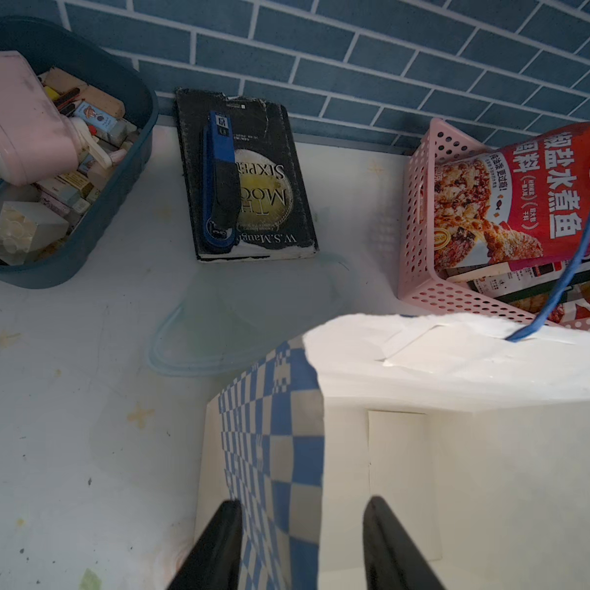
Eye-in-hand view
<question>Seen from in front of a backlit sign showing this photo, does the red-and-brown packet at column 515, row 195 appear to the right or left of the black book?</question>
<answer>right</answer>
<question>If the red-and-brown packet at column 515, row 195 were shoved sideways into the black book, which side of the red-and-brown packet at column 515, row 195 would take the hit, left or right, as the camera sees it?</question>
<answer>left</answer>
